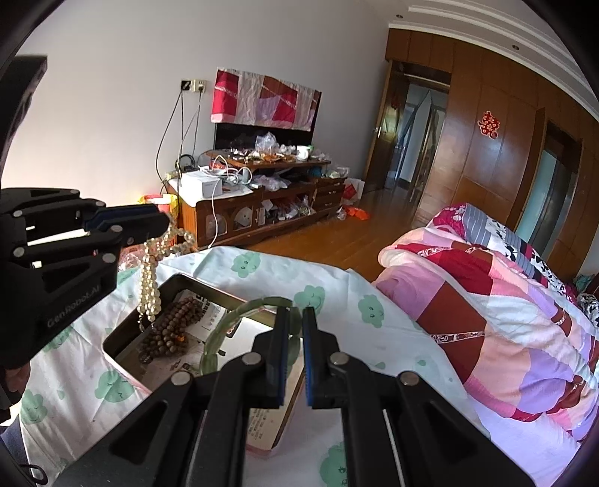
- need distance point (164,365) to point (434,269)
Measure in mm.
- 611 mm.
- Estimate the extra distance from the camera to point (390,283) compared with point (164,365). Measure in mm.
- 338 mm.
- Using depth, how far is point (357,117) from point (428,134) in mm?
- 2117 mm.
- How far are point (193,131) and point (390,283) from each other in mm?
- 1398 mm.
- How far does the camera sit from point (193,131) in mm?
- 1213 mm.
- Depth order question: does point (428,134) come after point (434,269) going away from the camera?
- Yes.
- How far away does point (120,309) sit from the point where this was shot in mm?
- 239 mm.
